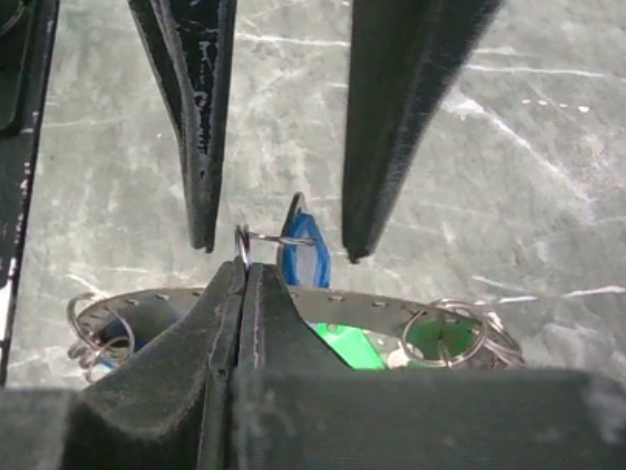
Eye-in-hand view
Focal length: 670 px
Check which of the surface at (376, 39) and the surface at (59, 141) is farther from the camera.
surface at (59, 141)
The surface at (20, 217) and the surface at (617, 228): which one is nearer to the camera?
surface at (617, 228)
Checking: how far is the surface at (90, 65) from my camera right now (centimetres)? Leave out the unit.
43.3
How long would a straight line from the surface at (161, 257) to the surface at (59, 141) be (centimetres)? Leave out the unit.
11.2
